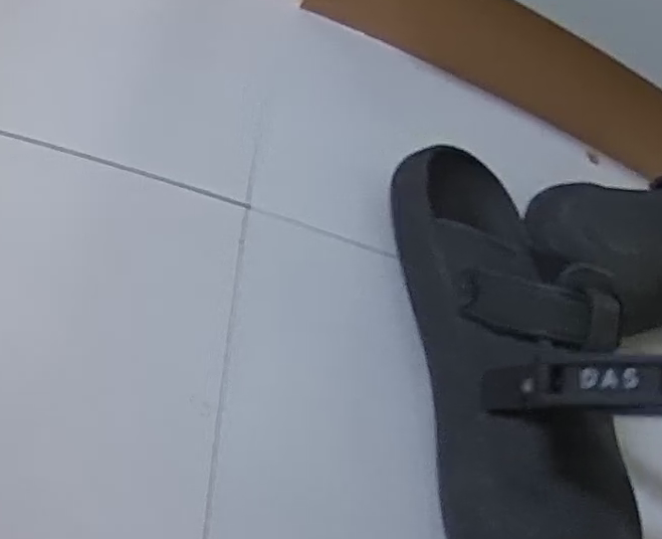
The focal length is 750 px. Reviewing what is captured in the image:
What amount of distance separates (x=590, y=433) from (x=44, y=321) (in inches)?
10.46

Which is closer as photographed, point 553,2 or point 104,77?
point 104,77

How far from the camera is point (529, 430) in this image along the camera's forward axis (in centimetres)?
33.3

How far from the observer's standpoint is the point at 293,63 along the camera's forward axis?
0.52m

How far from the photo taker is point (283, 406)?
35.0 centimetres

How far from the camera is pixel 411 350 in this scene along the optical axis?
0.41m

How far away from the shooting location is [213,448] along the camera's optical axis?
0.32m

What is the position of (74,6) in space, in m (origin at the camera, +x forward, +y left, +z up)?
(0.455, 0.166, 0.180)

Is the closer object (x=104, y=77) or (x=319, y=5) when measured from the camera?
(x=104, y=77)

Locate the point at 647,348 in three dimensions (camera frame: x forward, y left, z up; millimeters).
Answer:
(519, -236, -53)

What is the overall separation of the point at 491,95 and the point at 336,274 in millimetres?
283

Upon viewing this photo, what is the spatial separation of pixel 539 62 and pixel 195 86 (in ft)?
0.94

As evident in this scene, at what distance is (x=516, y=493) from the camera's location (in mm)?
317

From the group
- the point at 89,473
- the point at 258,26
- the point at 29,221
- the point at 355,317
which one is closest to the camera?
the point at 89,473

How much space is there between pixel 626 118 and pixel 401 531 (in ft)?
1.44

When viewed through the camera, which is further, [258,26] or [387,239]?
[258,26]

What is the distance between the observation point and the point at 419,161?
431mm

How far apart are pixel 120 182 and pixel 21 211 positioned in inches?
2.28

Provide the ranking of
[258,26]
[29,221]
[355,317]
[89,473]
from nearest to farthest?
[89,473] < [29,221] < [355,317] < [258,26]

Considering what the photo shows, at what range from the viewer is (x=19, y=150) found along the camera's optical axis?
36.8cm

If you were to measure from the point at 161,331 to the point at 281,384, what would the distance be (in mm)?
64

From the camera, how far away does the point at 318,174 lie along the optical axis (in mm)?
457

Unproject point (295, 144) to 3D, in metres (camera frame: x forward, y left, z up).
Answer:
(0.463, 0.022, 0.079)
